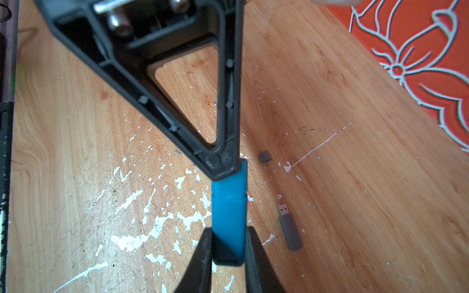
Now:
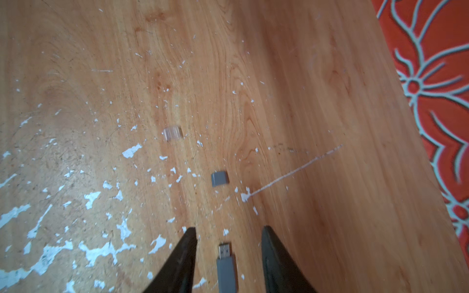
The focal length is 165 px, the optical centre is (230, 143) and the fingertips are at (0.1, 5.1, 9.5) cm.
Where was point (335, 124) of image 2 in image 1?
[342, 107]
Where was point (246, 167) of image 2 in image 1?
[282, 147]
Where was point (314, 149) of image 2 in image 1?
[331, 127]
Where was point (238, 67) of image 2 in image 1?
[258, 82]
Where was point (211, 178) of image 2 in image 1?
[258, 158]
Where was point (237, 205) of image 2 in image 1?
[283, 175]
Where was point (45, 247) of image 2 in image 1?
[156, 218]
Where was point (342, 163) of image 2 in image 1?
[358, 134]
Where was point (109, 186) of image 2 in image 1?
[190, 172]
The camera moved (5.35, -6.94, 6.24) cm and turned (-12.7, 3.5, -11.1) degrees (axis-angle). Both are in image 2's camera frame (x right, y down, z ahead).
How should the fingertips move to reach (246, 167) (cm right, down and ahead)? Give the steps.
Match in image 1: (282, 147)
Lens distortion: small
Without the rotation = (282, 147) rotated by (12.7, -3.5, 11.1) degrees = (274, 120)
Parallax in y = 120 - 167 = -47 px
Pixels from centre = 120 - 143 = -23 px
Depth = (focal length · move down - pixels from centre · move ahead) / parallax = (165 · (-6.94) - (-23) · 6.24) / (-47) = (-1145.1 - (-143.52)) / (-47) = -1001.58 / (-47) = 21.3 cm
Right of the camera ≈ 2.1 cm
Down from the camera ≈ 2.9 cm
From the fingertips = (right, down, depth) - fingertips = (2.1, 2.9, 21.3) - (0.1, 5.1, 9.5) = (2.0, -2.2, 11.8) cm
Is that point where the fingertips would close? no
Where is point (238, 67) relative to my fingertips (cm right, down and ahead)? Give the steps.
Match in image 1: (258, 82)
Lens distortion: small
Without the rotation = (258, 82) rotated by (12.7, -3.5, 11.1) degrees = (266, 44)
Parallax in x = 266 - 238 = 28 px
Pixels from centre = 266 - 230 = 36 px
Depth = (focal length · move right - pixels from centre · move ahead) / parallax = (165 · 5.35 - 36 · 6.24) / 28 = (882.75 - 224.64) / 28 = 658.11 / 28 = 23.5 cm
Right of the camera ≈ 1.2 cm
Down from the camera ≈ -10.2 cm
From the fingertips = (right, down, depth) - fingertips = (1.2, -10.2, 23.5) - (0.1, 5.1, 9.5) = (1.1, -15.3, 14.0) cm
Is that point where the fingertips would close? no
